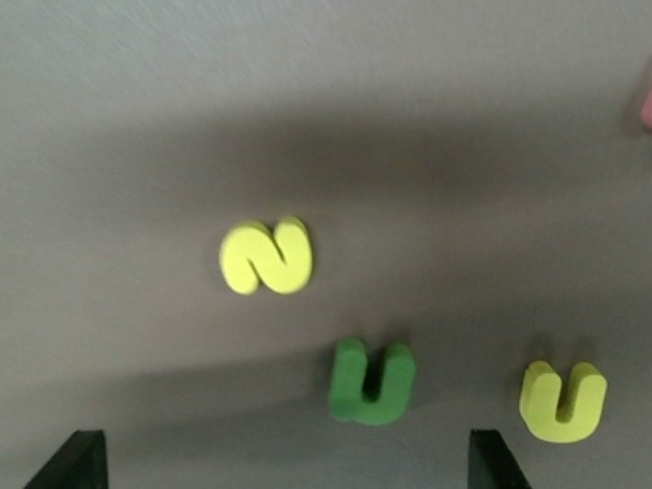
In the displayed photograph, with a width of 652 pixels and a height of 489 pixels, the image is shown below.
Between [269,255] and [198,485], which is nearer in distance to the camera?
[269,255]

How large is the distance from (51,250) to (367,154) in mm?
93

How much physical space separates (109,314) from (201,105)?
67 mm

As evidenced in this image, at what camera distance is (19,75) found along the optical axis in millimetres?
159

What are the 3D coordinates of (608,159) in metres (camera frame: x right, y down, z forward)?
(0.081, -0.024, 0.173)

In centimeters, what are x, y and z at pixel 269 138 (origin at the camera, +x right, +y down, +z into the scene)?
(-1.5, -2.9, 16.7)

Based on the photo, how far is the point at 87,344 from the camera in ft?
0.599

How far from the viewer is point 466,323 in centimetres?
18.7

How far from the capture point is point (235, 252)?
16.9cm

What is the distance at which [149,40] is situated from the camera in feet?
0.516

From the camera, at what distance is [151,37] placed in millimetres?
157

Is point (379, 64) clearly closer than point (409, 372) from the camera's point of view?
Yes

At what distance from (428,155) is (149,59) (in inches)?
3.13

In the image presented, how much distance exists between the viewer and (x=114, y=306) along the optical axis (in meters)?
0.179

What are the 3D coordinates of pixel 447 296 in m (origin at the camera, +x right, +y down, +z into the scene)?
(0.036, 0.015, 0.183)

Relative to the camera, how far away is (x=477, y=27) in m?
0.160

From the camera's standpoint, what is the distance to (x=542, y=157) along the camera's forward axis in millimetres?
172

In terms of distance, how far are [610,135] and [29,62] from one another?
0.159 meters

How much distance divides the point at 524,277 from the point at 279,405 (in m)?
0.084

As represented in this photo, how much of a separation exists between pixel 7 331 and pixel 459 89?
14.7 cm

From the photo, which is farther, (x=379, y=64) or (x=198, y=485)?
(x=198, y=485)
